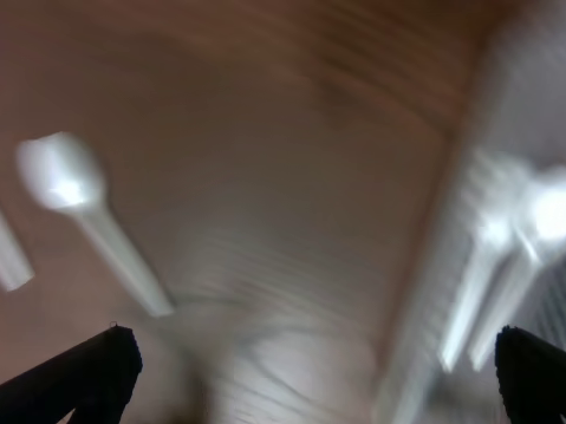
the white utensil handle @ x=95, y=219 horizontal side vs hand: left
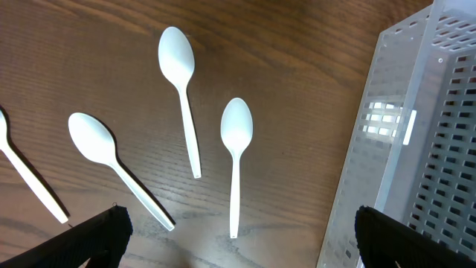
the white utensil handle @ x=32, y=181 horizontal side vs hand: left
